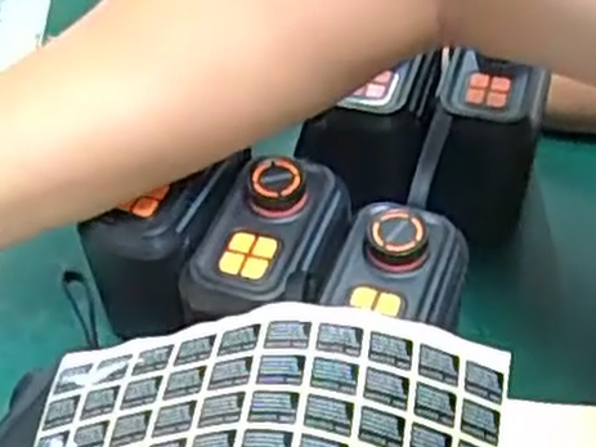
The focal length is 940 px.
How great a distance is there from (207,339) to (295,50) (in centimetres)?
11.8

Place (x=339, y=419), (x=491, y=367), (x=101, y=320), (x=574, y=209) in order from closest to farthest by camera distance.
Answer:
(x=339, y=419) < (x=491, y=367) < (x=101, y=320) < (x=574, y=209)

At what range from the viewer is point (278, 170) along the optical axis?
0.411 m

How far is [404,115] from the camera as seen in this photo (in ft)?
1.515

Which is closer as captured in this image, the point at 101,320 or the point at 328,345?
the point at 328,345

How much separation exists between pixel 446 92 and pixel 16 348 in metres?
0.250

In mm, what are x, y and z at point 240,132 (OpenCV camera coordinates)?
(-23, -37, 386)

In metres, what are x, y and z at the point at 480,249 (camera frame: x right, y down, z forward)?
(0.101, 0.014, 0.514)

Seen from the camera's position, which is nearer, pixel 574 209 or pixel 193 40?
pixel 193 40

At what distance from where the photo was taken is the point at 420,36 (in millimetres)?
372

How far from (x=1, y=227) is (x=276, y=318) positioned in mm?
117

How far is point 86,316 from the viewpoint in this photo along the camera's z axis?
0.486m

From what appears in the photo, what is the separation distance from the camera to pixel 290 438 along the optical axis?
1.062 feet

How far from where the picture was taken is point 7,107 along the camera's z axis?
0.371 metres

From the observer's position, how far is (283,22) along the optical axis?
35.6 centimetres

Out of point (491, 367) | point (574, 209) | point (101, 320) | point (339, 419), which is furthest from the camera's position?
point (574, 209)

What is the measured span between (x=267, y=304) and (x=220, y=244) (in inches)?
1.71

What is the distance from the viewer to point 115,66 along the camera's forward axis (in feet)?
1.193

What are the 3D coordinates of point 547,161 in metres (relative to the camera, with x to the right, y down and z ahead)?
(0.151, -0.037, 0.564)

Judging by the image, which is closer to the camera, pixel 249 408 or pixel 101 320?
pixel 249 408

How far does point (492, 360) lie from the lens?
369 millimetres

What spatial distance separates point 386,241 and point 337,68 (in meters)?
0.072

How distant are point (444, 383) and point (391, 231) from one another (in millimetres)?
68
